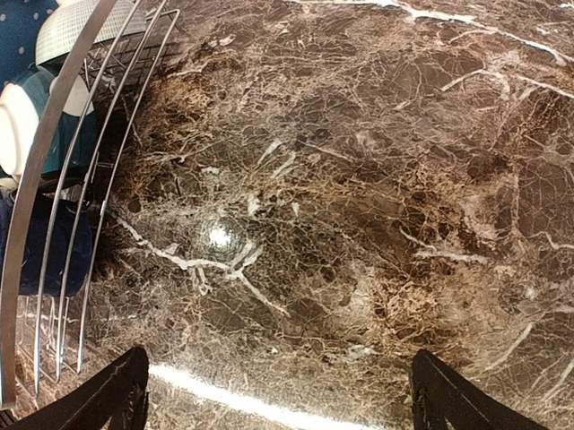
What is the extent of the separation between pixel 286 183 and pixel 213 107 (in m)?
0.10

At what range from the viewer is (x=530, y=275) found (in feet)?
0.48

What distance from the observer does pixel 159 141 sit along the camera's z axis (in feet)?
0.84

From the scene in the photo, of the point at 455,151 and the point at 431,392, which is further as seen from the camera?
the point at 455,151

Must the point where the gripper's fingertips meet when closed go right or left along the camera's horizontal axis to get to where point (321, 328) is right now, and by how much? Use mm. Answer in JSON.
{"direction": "right", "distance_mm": 27}

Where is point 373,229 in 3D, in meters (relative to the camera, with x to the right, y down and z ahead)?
(0.059, 0.009, 0.186)

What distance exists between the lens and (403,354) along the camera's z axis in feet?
0.54

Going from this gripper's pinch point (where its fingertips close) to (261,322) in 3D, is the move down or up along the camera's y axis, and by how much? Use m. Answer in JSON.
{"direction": "down", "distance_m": 0.020}

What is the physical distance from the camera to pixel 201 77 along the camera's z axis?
9.98 inches

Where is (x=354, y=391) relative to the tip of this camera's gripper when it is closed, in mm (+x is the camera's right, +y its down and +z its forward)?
(48, 60, 76)

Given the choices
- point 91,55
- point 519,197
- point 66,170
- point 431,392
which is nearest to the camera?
point 431,392

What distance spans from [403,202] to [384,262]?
0.129ft

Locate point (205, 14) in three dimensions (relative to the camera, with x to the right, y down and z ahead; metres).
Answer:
(-0.077, -0.213, 0.272)

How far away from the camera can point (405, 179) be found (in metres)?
0.18

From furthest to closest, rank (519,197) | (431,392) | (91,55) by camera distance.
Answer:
(91,55) → (519,197) → (431,392)

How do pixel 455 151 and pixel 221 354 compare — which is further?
pixel 221 354

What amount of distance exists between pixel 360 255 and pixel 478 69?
16.6 cm

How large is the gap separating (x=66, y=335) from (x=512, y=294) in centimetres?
39.7

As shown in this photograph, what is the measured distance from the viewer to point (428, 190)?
0.18 metres

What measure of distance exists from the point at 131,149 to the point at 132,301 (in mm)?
141

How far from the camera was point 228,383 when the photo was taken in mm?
196

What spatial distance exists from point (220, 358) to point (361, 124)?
19.3 cm

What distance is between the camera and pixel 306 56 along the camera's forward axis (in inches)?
8.78

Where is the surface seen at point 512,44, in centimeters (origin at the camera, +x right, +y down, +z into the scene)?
(18.7, -13.8, 17.0)

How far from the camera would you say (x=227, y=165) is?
227 millimetres

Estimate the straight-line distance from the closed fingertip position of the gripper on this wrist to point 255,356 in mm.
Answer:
111

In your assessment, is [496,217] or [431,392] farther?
[496,217]
